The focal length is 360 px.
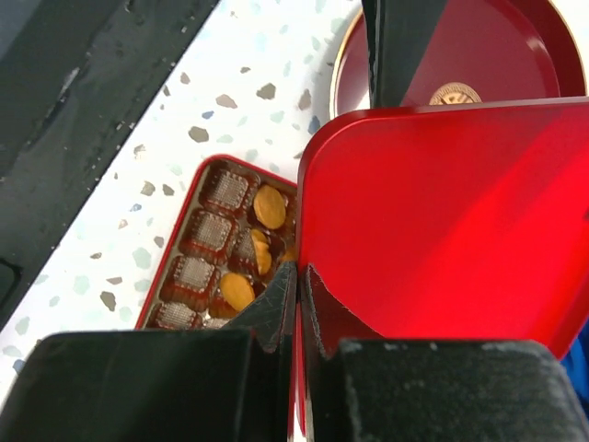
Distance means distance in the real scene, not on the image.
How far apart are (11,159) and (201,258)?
0.179 meters

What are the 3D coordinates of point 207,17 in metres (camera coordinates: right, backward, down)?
(-0.088, -0.333, -0.194)

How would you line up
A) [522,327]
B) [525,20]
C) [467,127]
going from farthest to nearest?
[525,20] → [522,327] → [467,127]

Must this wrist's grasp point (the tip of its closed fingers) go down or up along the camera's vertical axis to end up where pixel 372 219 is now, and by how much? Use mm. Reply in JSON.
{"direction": "up", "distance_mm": 21}

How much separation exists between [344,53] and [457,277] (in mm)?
254

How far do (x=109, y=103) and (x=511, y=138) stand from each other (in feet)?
1.039

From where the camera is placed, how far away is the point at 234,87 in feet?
1.130

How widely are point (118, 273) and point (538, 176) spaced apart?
0.336 m

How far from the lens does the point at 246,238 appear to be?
0.340 m

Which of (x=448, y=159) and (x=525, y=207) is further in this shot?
(x=525, y=207)

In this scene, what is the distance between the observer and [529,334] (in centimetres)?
24.4

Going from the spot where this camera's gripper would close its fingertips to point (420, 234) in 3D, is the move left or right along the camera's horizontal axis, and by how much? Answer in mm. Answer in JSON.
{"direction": "right", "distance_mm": 56}

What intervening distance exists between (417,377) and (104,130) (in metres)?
0.358

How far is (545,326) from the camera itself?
0.244 meters

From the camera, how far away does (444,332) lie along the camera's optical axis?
0.701ft

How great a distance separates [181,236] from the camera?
0.975 ft

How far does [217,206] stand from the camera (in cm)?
34.2

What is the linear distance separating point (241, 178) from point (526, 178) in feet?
0.774

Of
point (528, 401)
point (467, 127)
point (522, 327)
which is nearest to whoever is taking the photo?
point (528, 401)

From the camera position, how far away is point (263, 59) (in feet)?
1.143

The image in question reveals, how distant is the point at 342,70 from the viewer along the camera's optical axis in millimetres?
363

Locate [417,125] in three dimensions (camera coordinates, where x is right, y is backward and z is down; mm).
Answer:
(44, -137, -38)

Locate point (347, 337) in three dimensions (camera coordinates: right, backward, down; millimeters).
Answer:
(10, -78, 24)

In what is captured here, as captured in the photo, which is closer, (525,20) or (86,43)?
(86,43)

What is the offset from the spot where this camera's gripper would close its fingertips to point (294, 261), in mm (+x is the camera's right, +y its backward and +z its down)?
(-1, 3, -4)

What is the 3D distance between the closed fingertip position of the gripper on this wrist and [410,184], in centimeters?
5.9

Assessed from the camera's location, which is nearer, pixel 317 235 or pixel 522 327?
pixel 317 235
